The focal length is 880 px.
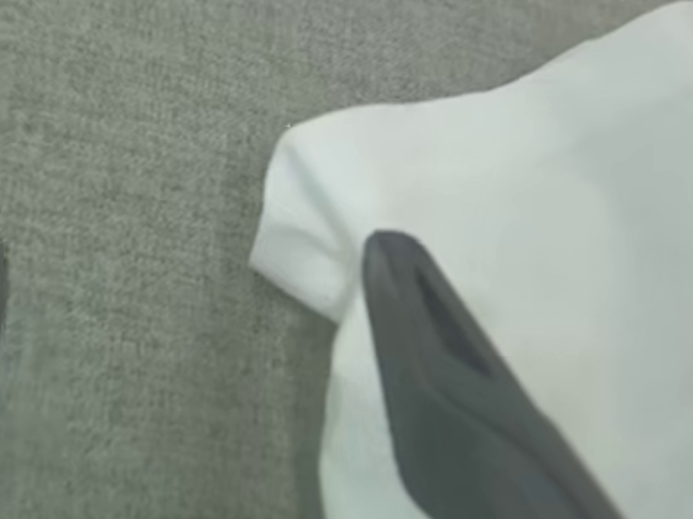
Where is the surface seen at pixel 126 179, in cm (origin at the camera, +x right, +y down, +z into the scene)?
(-3.5, -1.3, 13.6)

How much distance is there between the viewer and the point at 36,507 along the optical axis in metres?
0.115

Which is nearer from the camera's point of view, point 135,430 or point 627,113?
point 135,430

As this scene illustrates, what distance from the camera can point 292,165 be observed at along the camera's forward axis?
0.140 m

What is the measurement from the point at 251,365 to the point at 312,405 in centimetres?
1.1

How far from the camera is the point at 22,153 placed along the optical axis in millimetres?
129

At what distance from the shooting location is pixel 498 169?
16.2 centimetres

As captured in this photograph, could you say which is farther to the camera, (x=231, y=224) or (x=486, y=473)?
(x=231, y=224)

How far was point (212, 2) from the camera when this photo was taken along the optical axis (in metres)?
0.156

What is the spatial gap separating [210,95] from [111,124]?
1.9 centimetres

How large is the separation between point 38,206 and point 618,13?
5.59 inches

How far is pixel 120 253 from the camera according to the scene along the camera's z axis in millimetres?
131

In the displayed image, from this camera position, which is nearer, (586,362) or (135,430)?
(135,430)

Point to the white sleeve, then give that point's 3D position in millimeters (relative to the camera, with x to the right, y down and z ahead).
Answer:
(568, 161), at (39, -18, 168)

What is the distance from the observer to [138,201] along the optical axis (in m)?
0.136

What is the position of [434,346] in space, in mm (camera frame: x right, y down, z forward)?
(8, 9, 91)

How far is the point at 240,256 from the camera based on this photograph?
141 mm

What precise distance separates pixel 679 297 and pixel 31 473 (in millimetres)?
114
